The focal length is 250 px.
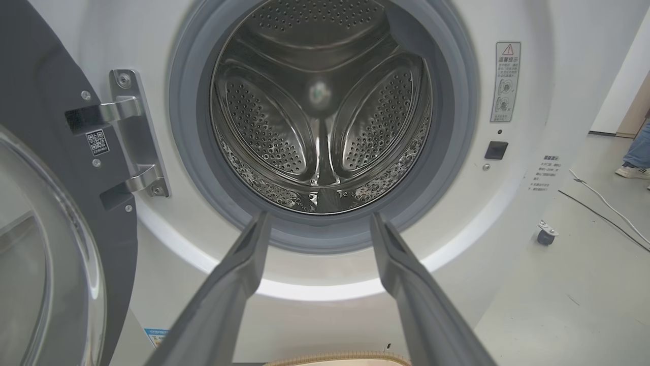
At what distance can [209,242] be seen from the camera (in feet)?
1.14

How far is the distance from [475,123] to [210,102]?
28.6cm

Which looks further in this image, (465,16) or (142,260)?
(142,260)

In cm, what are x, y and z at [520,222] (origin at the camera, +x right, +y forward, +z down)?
(24.7, 30.7, 5.8)

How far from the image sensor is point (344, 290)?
1.231 ft

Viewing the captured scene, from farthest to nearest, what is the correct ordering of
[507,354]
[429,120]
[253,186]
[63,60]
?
[507,354] → [253,186] → [429,120] → [63,60]

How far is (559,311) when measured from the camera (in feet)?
2.35

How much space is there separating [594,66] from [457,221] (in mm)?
201

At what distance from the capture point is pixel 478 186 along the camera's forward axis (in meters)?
0.29

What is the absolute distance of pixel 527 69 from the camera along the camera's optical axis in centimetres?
22.2

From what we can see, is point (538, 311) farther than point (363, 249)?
Yes

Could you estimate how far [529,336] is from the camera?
0.63 m

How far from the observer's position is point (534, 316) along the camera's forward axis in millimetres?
689

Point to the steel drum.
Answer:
(320, 107)

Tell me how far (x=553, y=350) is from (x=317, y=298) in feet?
2.29

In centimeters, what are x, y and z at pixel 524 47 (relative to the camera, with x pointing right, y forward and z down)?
(17.9, 21.3, -11.5)

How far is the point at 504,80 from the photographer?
9.06 inches

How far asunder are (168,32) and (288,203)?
236 mm
